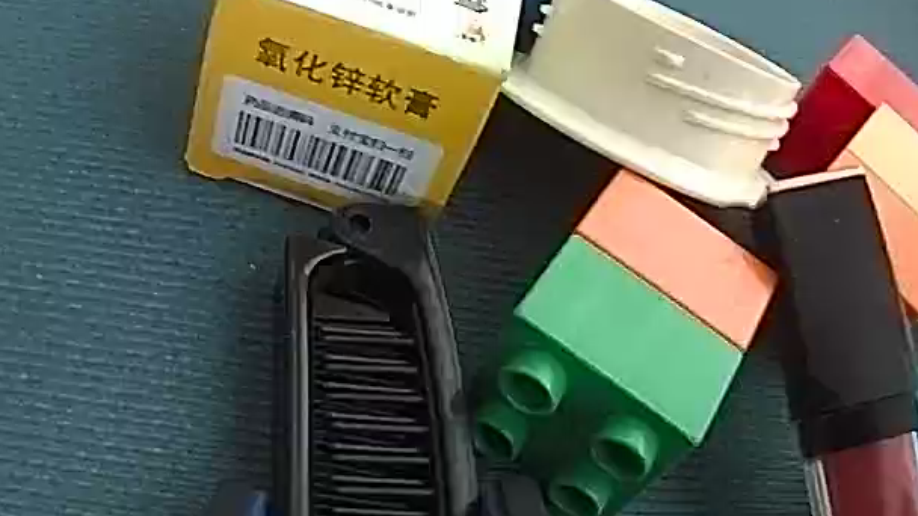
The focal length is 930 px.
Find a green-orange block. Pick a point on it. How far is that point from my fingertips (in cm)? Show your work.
Where the fingertips would meet: pixel (365, 514), depth ≈ 13.1 cm
Green-orange block: pixel (610, 379), depth ≈ 12.0 cm
Forward = object depth - fingertip depth = 12.0 - 13.1 = -1.1 cm
Right of the fingertips ≈ 3.3 cm
Down from the fingertips ≈ -2.1 cm
Distance = √(forward² + right² + down²) = √((-1.1)² + 3.3² + (-2.1)²) = 4.1 cm
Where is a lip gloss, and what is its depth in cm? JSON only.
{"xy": [837, 317], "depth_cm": 13.0}
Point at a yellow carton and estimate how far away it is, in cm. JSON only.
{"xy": [360, 44], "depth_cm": 12.9}
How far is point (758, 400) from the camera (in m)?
0.16
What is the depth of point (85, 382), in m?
0.13
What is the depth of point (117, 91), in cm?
17.0
